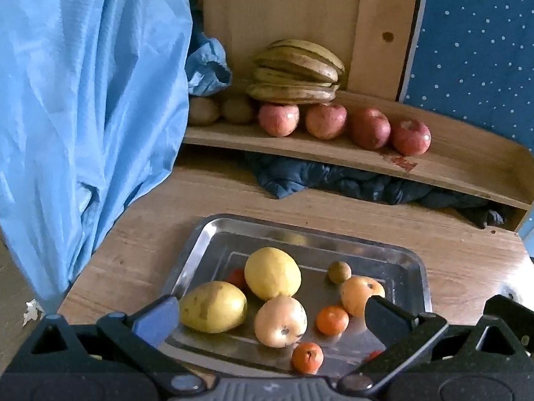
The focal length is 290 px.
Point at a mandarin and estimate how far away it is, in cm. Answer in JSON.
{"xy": [332, 320], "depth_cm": 27.9}
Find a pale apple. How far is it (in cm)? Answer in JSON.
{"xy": [280, 321], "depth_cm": 25.8}
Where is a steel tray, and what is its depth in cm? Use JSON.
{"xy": [206, 240], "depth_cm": 37.2}
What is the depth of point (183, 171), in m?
0.484
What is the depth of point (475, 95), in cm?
38.5
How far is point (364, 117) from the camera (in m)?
0.414
